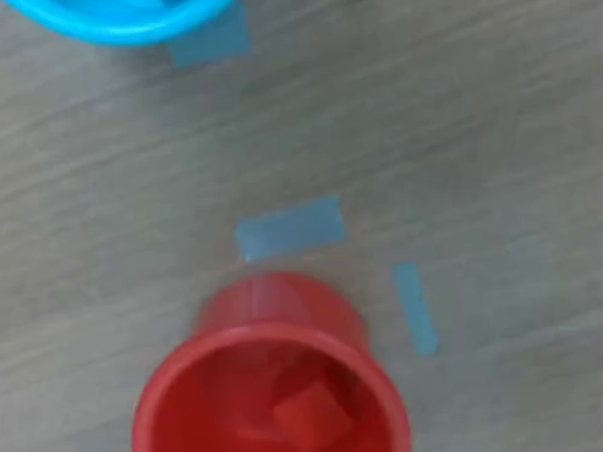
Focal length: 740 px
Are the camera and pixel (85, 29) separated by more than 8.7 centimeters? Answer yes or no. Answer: Yes.
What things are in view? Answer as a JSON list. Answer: ["red cup", "red block", "blue round container", "pieces of blue tape", "wood-look surface"]
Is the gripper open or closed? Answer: I can't tell, because no gripper is visible in the photo.
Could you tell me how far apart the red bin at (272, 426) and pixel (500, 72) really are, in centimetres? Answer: 17.6
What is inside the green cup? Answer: The cup is red, not green; a red block is inside.
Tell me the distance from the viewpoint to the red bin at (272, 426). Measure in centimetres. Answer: 32.8
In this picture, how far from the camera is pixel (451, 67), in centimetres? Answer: 28.8
